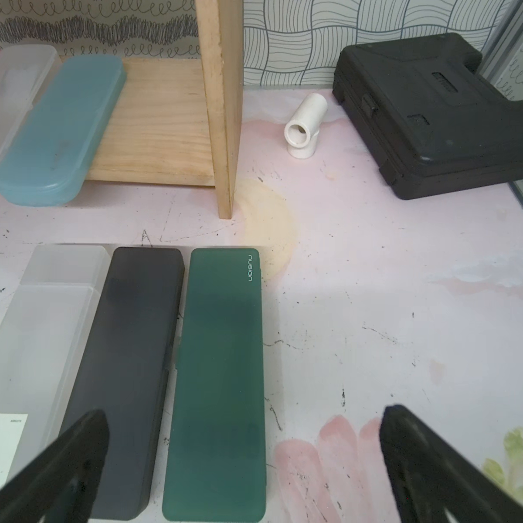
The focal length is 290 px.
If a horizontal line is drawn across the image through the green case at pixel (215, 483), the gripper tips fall above it.
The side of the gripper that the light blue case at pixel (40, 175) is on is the left.
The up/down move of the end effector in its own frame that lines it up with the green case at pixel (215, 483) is 5.0 inches down.
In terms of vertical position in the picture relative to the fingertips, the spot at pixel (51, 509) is further down.
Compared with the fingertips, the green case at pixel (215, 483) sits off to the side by 0.7 inches left.
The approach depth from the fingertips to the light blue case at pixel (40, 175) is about 8.0 inches.
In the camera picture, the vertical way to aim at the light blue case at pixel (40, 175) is up.
